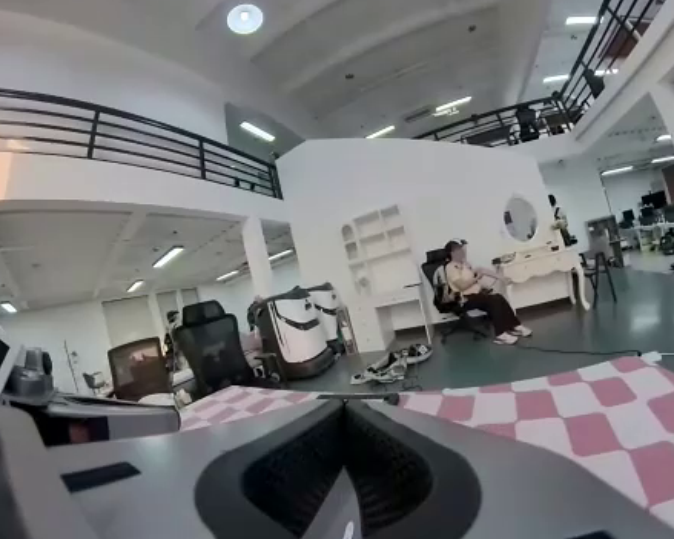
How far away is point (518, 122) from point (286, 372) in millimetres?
5859

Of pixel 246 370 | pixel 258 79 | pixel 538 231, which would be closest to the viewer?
pixel 246 370

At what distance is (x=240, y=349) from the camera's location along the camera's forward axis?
1.709 m

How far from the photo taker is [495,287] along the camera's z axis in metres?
2.501

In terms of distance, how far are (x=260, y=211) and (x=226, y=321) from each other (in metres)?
2.324

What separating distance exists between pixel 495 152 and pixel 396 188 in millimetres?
1402

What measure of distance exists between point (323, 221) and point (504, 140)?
3.963 meters

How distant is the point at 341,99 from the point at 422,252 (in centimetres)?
519.8

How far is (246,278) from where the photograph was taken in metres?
7.203

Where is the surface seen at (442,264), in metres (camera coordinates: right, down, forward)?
(1.243, -0.066, 2.606)

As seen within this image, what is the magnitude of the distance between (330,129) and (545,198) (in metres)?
6.237

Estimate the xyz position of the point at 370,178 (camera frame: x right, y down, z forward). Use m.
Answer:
(0.482, -1.318, 3.284)

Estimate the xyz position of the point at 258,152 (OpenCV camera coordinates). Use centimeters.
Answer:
(-215.6, -323.6, 602.3)

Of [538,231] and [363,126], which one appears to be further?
[363,126]

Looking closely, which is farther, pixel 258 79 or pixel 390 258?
pixel 258 79

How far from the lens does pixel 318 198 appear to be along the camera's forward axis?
146.98 inches

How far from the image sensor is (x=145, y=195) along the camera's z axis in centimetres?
214.6

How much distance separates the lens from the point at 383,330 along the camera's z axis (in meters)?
2.940

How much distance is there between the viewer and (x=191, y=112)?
312.4 cm

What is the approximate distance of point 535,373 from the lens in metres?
1.261

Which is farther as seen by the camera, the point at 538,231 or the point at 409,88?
the point at 409,88

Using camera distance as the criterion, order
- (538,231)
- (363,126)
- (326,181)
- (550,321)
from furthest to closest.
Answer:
(363,126) > (326,181) > (538,231) > (550,321)

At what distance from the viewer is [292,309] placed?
2.631m
